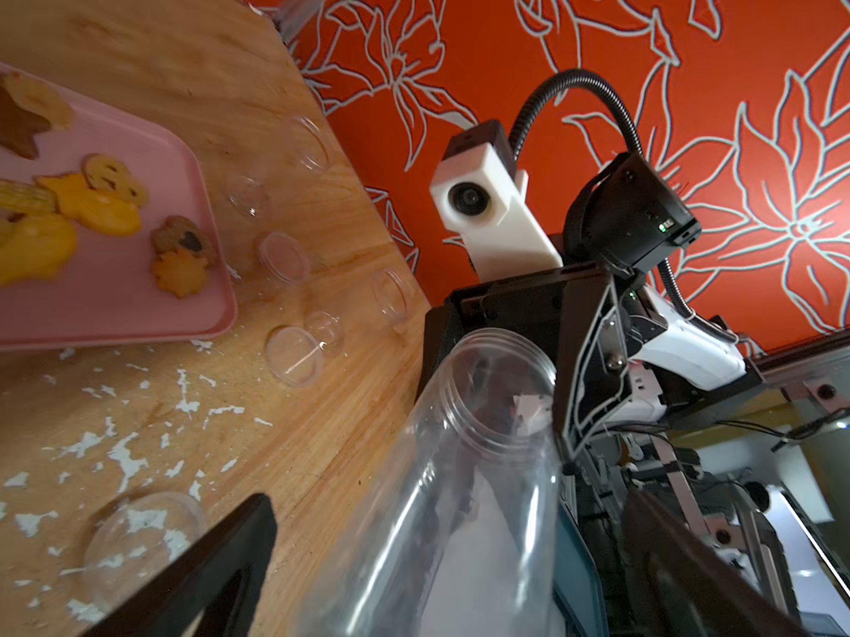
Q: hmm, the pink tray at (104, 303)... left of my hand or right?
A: It's left for the pink tray at (104, 303).
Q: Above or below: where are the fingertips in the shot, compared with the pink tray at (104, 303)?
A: In the shot, the fingertips are below the pink tray at (104, 303).
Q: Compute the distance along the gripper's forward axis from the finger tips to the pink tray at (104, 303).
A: 18.5 centimetres.
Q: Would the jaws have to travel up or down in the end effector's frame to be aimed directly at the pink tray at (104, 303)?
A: You'd move down.
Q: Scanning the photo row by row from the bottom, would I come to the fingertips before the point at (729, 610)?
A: No.
